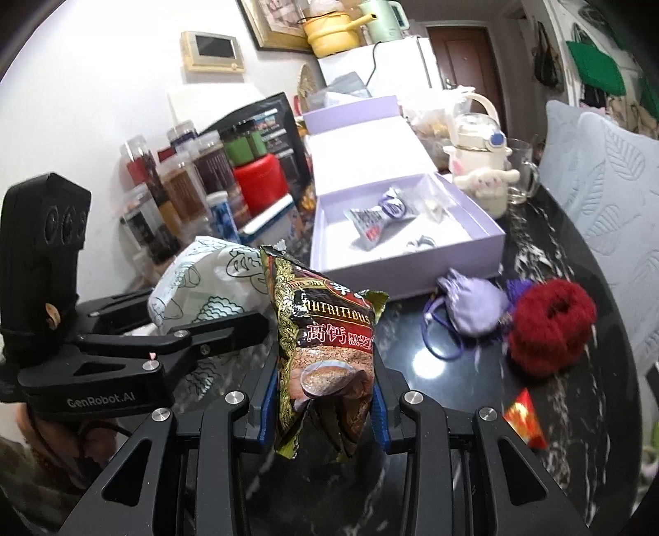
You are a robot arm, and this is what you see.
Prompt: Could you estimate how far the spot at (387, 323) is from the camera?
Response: About 0.257 m

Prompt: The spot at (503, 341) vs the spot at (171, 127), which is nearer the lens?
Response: The spot at (503, 341)

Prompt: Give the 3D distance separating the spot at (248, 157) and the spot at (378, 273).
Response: About 0.309 m

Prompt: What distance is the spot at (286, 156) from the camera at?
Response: About 0.496 m

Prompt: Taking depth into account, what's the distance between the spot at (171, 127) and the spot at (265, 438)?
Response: About 0.644 m

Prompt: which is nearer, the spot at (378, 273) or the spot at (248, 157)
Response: The spot at (378, 273)

